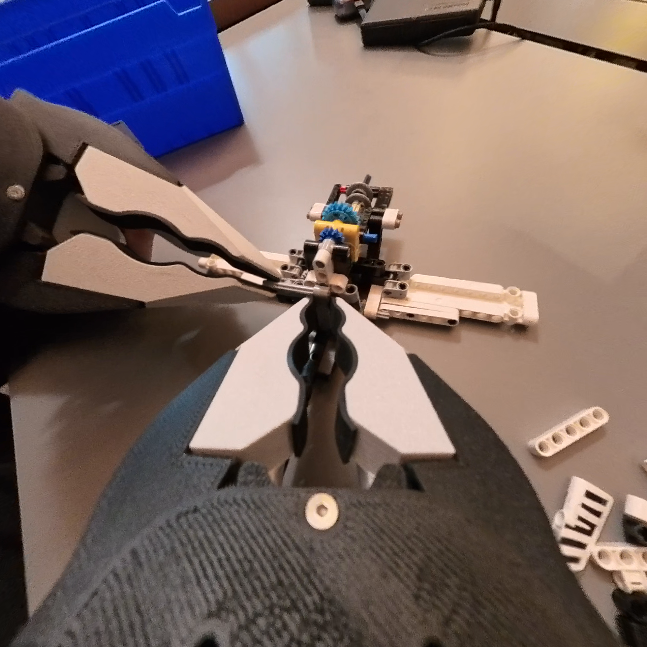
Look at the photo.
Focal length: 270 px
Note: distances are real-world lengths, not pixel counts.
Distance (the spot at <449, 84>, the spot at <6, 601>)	51.3 centimeters
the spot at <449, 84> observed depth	27.9 centimeters
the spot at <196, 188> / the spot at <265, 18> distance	38.4 centimeters
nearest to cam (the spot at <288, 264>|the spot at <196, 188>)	the spot at <288, 264>
